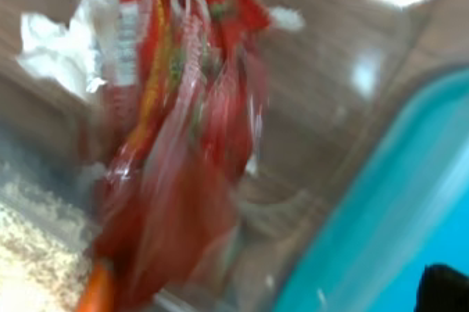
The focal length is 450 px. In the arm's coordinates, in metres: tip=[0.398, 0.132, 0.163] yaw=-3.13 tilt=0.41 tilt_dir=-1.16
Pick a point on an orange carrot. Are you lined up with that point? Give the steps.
Orange carrot: at (99, 296)
Where the gripper would land: (250, 159)
Gap right in the image ≈ -0.086 m
Gap up in the image ≈ -0.082 m
Image right, in the arm's axes = (cos(yaw), sin(yaw)) = (cos(-3.13), sin(-3.13)) = (-1.000, -0.012)
Image up, in the arm's axes = (-sin(yaw), cos(yaw)) = (0.012, -1.000)
Move = gap right × image right + gap up × image up = -0.086 × (-1.000, -0.012) + (-0.082) × (0.012, -1.000) = (0.085, 0.083) m
Goal = tip + move = (0.398, 0.132) + (0.085, 0.083) = (0.483, 0.215) m
Length of the move = √(0.085² + 0.083²) = 0.119 m
Lined up (within 0.02 m)? 0.119 ≥ 0.02, so no
